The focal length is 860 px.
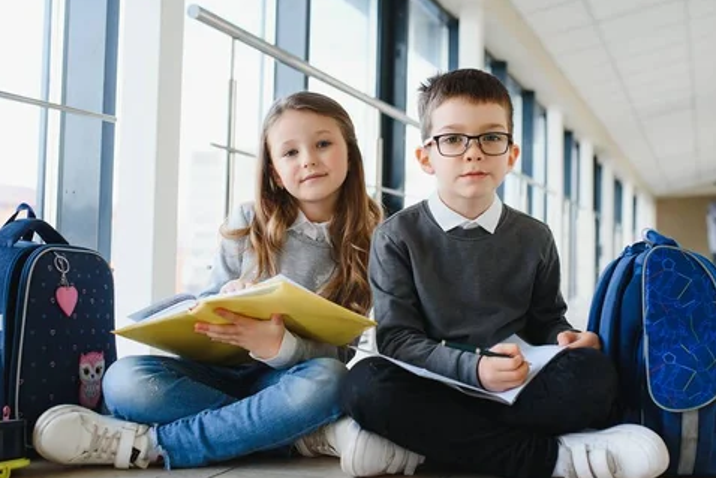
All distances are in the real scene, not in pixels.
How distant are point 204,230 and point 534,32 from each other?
3.36m

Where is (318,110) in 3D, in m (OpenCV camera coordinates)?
(-0.07, -0.22, 1.45)

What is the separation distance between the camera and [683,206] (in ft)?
56.1

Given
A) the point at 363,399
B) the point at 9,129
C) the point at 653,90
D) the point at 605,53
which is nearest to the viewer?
the point at 363,399

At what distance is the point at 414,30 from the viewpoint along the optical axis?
3994 millimetres

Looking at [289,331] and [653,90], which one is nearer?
[289,331]

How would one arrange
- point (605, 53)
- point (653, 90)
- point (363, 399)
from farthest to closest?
point (653, 90) → point (605, 53) → point (363, 399)

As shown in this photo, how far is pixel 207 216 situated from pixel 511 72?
12.0ft

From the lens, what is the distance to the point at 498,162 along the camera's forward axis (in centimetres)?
131

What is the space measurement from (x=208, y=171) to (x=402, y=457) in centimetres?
104

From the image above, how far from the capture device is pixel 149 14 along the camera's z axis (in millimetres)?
1713

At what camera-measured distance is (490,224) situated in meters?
1.30

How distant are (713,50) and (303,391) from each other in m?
5.48

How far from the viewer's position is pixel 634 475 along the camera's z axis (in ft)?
3.59

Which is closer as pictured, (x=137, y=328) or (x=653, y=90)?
(x=137, y=328)

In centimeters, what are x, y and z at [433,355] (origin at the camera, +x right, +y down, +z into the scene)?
(10, 16, 118)

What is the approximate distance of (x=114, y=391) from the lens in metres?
1.28

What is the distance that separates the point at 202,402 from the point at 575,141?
666cm

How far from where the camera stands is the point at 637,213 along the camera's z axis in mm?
13536

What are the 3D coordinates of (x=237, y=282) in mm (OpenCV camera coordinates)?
(-188, 68, 1342)

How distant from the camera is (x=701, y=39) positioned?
5.50m

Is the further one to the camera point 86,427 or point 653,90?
point 653,90

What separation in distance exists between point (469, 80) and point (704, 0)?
3967 millimetres
